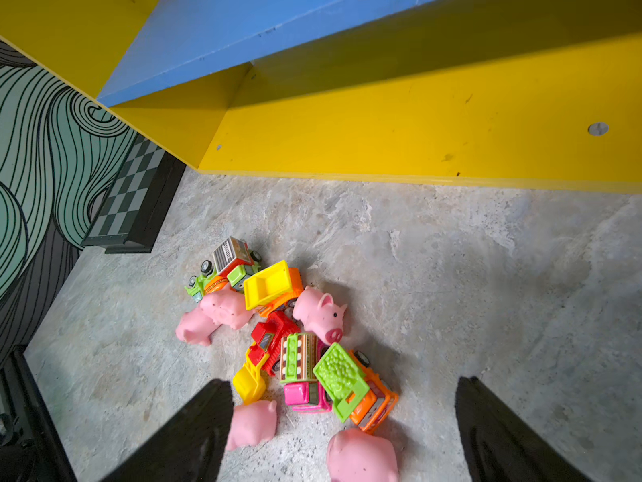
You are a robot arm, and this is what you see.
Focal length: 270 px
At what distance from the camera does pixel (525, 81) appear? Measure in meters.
about 0.184 m
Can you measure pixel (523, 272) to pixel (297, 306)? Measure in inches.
about 6.0 in
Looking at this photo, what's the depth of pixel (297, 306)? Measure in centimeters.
about 20.8 cm
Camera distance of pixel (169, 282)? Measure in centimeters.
about 36.4 cm
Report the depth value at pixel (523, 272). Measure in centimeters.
about 15.9 cm
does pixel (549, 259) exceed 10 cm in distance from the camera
yes
